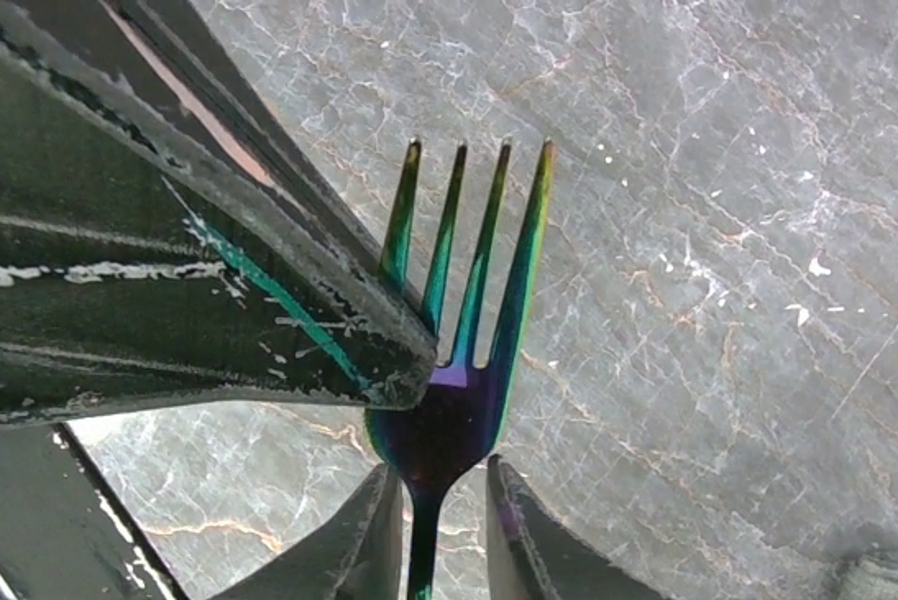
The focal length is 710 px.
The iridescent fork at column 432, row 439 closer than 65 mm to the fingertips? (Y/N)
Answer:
Y.
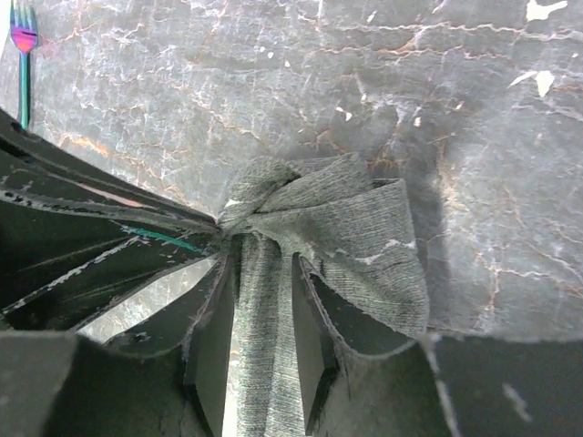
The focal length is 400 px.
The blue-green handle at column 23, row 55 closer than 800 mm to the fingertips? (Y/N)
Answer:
Y.
